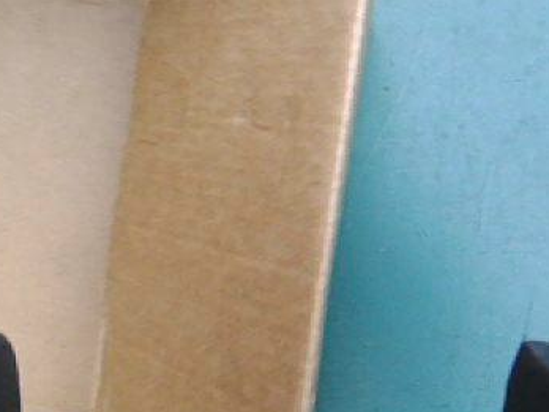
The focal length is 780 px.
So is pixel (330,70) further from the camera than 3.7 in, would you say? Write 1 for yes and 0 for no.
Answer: 1
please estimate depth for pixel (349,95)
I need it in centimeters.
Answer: 18.8 cm.
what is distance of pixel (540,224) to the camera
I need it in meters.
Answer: 0.291 m.
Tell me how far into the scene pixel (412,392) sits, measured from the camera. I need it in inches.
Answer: 11.7 in.
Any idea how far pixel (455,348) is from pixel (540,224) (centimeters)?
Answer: 5.5 cm.
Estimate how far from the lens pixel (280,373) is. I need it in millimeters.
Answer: 195 mm.
